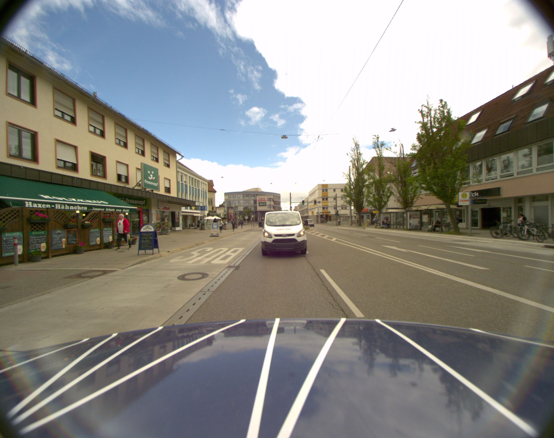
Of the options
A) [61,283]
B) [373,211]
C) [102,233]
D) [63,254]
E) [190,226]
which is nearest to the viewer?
[61,283]

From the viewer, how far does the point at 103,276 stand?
5662 mm

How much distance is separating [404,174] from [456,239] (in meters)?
11.1

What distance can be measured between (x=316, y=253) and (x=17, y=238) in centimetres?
1079

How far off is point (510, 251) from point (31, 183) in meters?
21.9

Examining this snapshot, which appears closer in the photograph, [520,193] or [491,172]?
[520,193]

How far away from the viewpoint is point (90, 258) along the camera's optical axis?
8.01m

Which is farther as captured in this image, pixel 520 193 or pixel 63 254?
pixel 520 193

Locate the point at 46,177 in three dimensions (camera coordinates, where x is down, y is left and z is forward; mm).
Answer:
(-2014, 10660, 8964)

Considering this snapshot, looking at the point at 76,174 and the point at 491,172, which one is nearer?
the point at 76,174

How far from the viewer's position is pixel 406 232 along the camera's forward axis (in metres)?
20.5

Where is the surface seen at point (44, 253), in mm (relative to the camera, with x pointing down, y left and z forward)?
(1188, 8623, 7199)

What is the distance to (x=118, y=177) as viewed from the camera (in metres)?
17.1

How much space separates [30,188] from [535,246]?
2392cm

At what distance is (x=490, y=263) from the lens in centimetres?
660

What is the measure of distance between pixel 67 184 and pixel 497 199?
113 feet

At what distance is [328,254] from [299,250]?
4.79 ft

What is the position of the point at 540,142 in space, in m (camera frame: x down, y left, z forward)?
(-6.01, -20.16, 14.96)

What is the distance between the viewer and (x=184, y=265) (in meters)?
7.35

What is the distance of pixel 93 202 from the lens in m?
9.93

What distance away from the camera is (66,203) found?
8341 mm

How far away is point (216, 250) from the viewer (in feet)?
35.6

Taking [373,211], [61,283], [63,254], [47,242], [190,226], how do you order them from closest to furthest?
[61,283], [47,242], [63,254], [190,226], [373,211]
